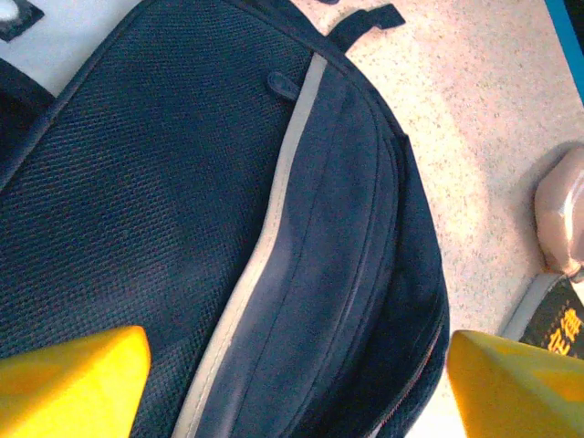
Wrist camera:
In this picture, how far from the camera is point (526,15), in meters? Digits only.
0.464

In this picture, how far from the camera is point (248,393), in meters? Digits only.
0.158

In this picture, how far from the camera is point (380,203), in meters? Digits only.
0.219

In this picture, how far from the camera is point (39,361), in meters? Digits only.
0.072

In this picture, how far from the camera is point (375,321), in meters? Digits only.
0.212

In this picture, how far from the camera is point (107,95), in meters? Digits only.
0.155

